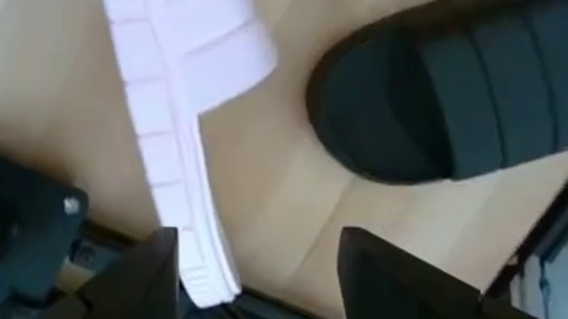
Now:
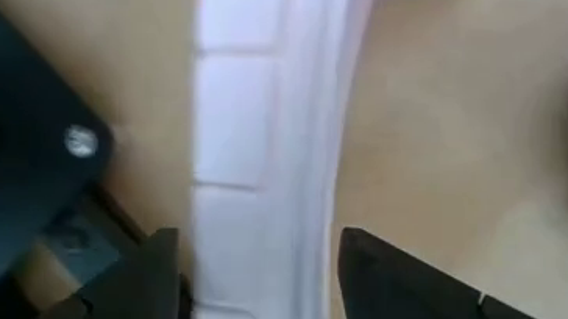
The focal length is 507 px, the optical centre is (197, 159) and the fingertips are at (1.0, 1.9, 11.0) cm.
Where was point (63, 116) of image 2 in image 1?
[57, 197]
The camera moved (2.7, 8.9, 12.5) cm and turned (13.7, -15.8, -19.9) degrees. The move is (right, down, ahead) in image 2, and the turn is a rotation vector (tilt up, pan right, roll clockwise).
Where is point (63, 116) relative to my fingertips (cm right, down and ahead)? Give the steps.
In image 1: (57, 197)
Lens distortion: small
Corrected for the turn = (57, 197) rotated by (-13.7, 15.8, 19.9) degrees = (170, 291)
Disparity in y = 291 - 116 = 175 px
Pixels from centre = 291 - 159 = 132 px
Depth = (focal length * move down - pixels from centre * move ahead) / disparity = (507 * 8.9 - 132 * 12.5) / 175 = (4512.3 - 1650) / 175 = 2862.3 / 175 = 16.4 cm
Right of the camera = (x - centre x) * depth / focal length = (63 - 197) * 16.4 / 507 = -4.3 cm
Down from the camera = (y - centre y) * depth / focal length = (116 - 159) * 16.4 / 507 = -1.4 cm
Offset = (right, down, depth) - fingertips = (-4.3, -1.4, 16.4) - (1.0, 1.9, 11.0) = (-5.3, -3.3, 5.4) cm
Would closing now pinch that exact spot? no
